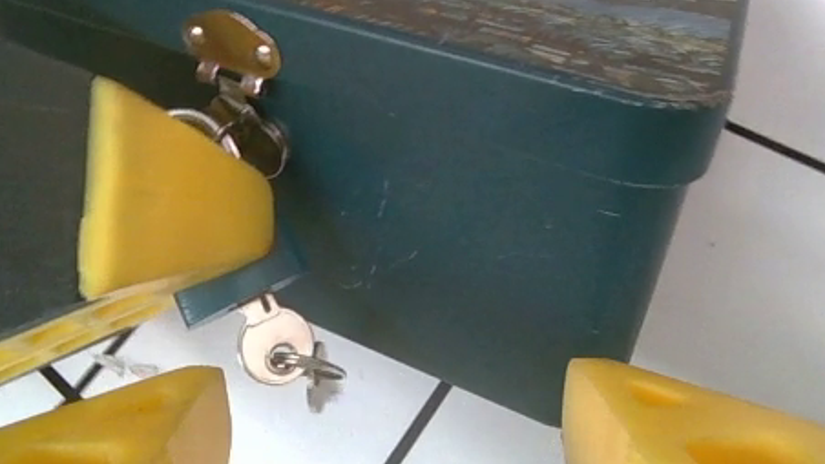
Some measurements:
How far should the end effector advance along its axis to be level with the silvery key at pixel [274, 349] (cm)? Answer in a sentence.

The approach-axis offset between the TCP and the silvery key at pixel [274, 349] is 3.3 cm.

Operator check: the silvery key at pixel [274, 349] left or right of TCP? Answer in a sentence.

With the gripper as reference, the silvery key at pixel [274, 349] sits to the left.

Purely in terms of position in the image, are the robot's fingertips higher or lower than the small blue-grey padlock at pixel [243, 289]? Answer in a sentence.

In the image, the robot's fingertips appear lower than the small blue-grey padlock at pixel [243, 289].

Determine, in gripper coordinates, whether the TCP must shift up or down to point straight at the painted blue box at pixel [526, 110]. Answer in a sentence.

In the gripper frame, pointing straight at the painted blue box at pixel [526, 110] requires the gripper to move up.

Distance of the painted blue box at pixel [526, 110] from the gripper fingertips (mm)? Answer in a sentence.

The gap from the gripper tips to the painted blue box at pixel [526, 110] is around 50 mm.

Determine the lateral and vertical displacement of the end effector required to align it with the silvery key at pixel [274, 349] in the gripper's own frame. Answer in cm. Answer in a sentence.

The sideways and vertical offset from the gripper's axis to the silvery key at pixel [274, 349] is 2.1 cm to the left and 2.2 cm down.

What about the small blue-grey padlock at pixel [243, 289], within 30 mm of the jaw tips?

No

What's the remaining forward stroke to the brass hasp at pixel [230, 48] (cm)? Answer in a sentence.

Counting only the direction the gripper points, the brass hasp at pixel [230, 48] is ahead of the jaw tips by 5.9 cm.

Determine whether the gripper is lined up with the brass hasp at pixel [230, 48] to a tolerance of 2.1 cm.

No

